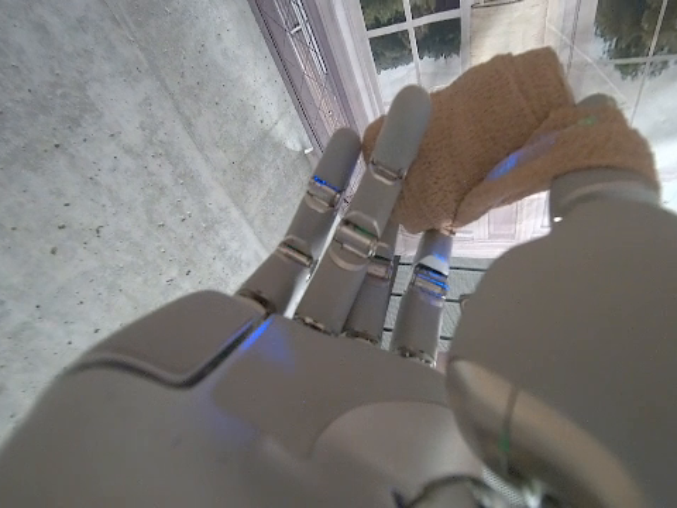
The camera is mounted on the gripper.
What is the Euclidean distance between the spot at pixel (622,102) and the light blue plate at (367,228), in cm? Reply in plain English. I don't see a light blue plate.
